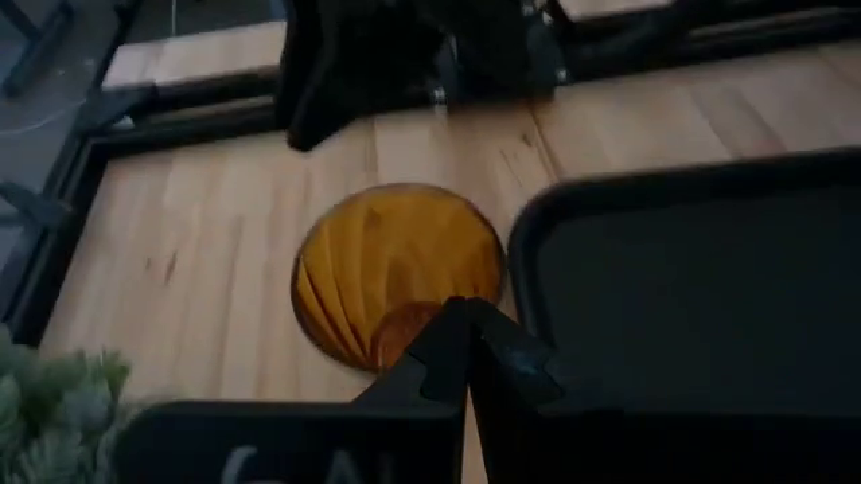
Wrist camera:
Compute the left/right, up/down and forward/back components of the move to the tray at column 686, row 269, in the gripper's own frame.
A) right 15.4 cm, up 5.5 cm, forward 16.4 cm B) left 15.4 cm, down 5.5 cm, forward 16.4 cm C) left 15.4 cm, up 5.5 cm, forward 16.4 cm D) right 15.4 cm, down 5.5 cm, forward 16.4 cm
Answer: D) right 15.4 cm, down 5.5 cm, forward 16.4 cm
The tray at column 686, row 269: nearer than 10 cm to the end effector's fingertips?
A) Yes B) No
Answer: B) No
